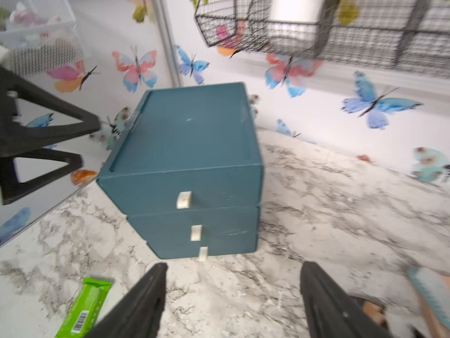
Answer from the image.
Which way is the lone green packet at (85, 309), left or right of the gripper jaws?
The answer is left.
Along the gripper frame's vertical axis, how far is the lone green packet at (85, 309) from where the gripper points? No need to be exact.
Go 24cm down.
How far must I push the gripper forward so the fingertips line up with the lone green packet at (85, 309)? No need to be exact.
11cm in the pointing direction.
